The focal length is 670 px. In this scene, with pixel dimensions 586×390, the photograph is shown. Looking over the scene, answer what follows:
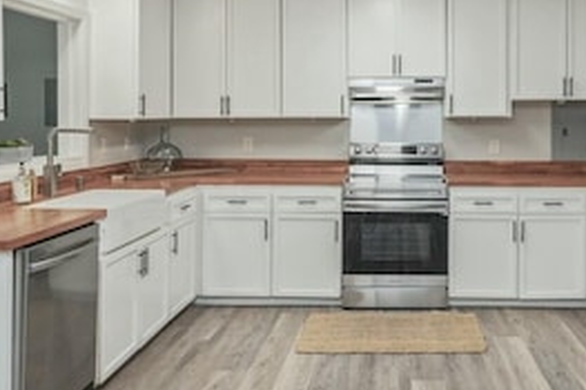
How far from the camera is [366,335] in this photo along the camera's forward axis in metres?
4.13

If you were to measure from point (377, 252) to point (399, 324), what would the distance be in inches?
20.2

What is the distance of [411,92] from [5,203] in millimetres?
2715

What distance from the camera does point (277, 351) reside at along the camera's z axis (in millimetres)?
3980

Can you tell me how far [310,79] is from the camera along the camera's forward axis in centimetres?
497

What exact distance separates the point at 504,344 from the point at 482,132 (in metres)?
1.83

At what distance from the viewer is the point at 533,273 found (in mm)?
4452

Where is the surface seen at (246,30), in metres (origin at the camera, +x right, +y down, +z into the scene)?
(-0.33, -1.25, 4.99)

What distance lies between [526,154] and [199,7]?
2.77 meters

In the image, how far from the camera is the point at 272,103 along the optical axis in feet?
16.5

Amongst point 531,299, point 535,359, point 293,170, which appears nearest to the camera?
point 535,359

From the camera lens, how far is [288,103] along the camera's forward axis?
16.5 ft

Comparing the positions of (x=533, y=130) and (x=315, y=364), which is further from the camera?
(x=533, y=130)

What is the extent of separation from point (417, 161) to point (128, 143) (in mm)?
2191

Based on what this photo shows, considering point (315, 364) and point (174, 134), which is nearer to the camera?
point (315, 364)

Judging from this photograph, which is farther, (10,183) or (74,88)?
(74,88)

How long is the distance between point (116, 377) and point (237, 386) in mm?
645

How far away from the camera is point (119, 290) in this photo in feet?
11.8

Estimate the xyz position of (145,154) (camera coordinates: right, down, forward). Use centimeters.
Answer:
(-112, -34, 549)

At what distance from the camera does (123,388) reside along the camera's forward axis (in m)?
3.58

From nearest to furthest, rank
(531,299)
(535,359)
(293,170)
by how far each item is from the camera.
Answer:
(535,359) < (531,299) < (293,170)

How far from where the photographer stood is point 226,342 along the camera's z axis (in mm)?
4184

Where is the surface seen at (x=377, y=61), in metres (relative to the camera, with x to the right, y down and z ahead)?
(0.64, -1.00, 4.86)
